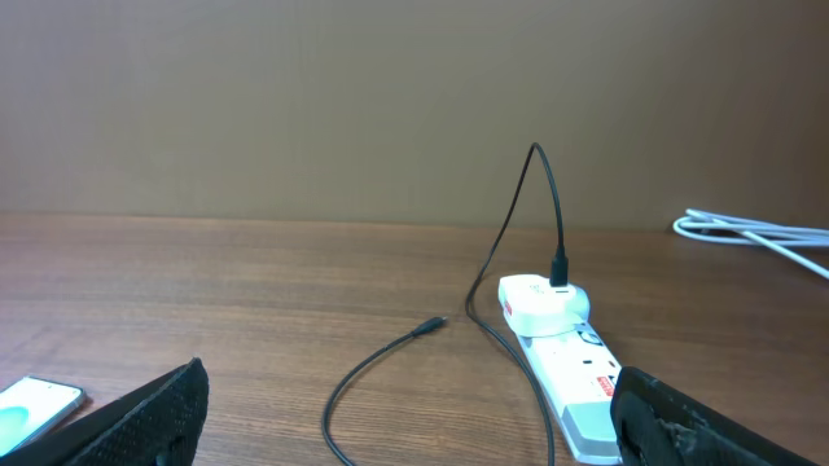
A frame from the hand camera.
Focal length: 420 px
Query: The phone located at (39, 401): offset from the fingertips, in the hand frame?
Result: Left 297 mm, down 190 mm, forward 172 mm.
